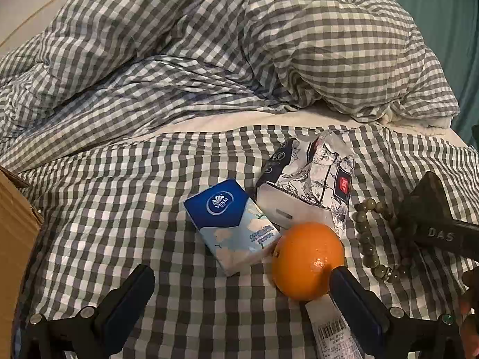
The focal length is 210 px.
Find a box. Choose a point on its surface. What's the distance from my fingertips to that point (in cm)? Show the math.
Where the fingertips would meet: at (241, 261), depth ≈ 13.1 cm
Box: at (233, 226), depth ≈ 16.6 cm
Ahead = object depth − fingertip depth = 16.6 − 13.1 = 3.5 cm
Right of the fingertips ≈ -0.7 cm
Down from the fingertips ≈ -1.9 cm
Distance = √(ahead² + right² + down²) = √(3.5² + (-0.7)² + (-1.9)²) = 4.0 cm
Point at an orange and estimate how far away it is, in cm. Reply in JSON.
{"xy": [308, 251], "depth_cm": 12.6}
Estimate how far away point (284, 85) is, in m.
0.28
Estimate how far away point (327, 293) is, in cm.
13.8
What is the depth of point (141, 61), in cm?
23.9
